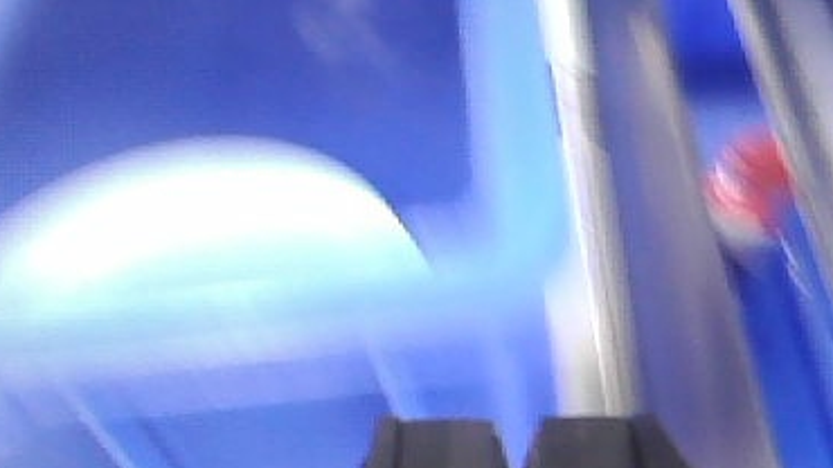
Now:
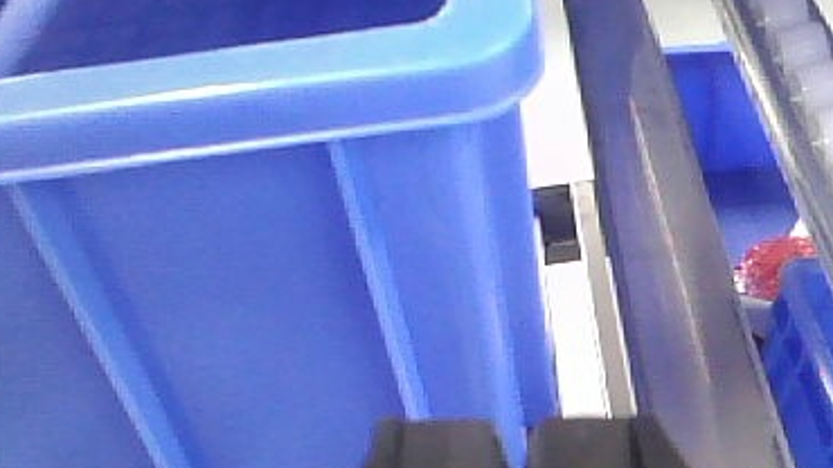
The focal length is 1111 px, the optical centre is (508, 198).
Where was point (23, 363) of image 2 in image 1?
[60, 467]
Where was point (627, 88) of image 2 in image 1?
[627, 71]
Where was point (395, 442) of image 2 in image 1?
on the gripper
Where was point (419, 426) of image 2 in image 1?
on the gripper
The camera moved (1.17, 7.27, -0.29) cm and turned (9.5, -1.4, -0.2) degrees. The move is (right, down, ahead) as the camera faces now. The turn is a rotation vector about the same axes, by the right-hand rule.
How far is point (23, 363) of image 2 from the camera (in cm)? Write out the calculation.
Same point in image 1: (60, 467)
Lens distortion: small
Corrected for the turn = (60, 467) rotated by (-9.5, 1.4, 0.2) degrees = (66, 667)
Disparity in y = 667 - 363 = 304 px
Pixels from centre = 667 - 198 = 469 px
Depth = (focal length * move down - pixels from centre * move ahead) / disparity = (1111 * 7.27 - 469 * (-0.29)) / 304 = (8076.97 - (-136.01)) / 304 = 8212.98 / 304 = 27.0 cm
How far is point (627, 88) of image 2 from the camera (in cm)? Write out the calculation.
Same point in image 1: (627, 71)
Lens distortion: small
Corrected for the turn = (627, 71) rotated by (-9.5, 1.4, 0.2) degrees = (654, 256)
Disparity in y = 256 - 88 = 168 px
Pixels from centre = 256 - 198 = 58 px
Depth = (focal length * move down - pixels from centre * move ahead) / disparity = (1111 * 7.27 - 58 * (-0.29)) / 168 = (8076.97 - (-16.82)) / 168 = 8093.79 / 168 = 48.2 cm
